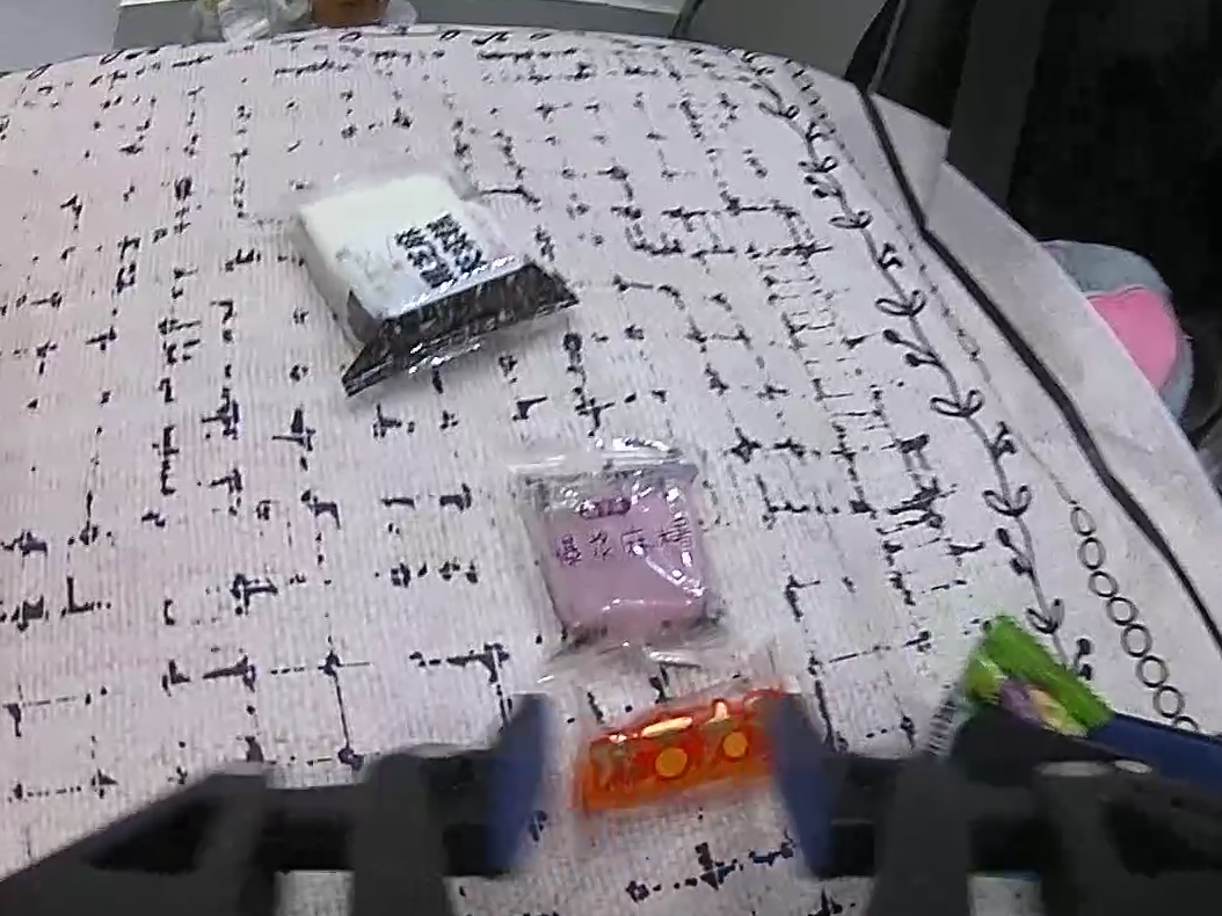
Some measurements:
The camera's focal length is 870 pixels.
### Confirm or deny: the purple packet at 631,553 is wider than 8 cm.
no

### The small orange packet at 671,756 is how far from the camera?
18.5 cm

### Estimate how far the purple packet at 631,553 lies from the patterned cloth at 126,478 in the physical scene.
13.2 cm

